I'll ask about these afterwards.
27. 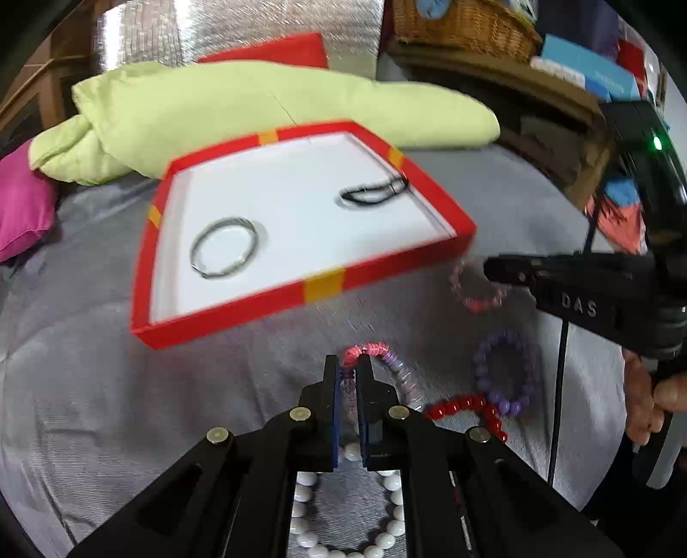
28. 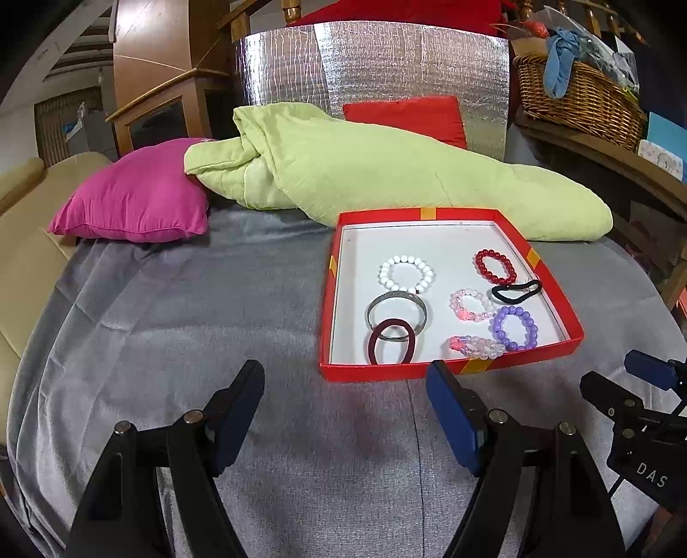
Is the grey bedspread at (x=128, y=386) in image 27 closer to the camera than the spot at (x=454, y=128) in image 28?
Yes
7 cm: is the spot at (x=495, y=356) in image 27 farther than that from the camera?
Yes
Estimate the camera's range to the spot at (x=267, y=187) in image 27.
About 25.4 cm
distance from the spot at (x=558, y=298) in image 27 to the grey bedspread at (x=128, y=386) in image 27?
About 24.8 cm
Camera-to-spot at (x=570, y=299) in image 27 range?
About 7.9 cm
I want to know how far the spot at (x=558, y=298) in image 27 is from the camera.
About 8.5 cm
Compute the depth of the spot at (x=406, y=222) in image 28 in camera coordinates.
About 39.5 cm
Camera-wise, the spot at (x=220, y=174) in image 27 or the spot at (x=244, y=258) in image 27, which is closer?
The spot at (x=244, y=258) in image 27
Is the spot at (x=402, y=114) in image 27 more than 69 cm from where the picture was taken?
No
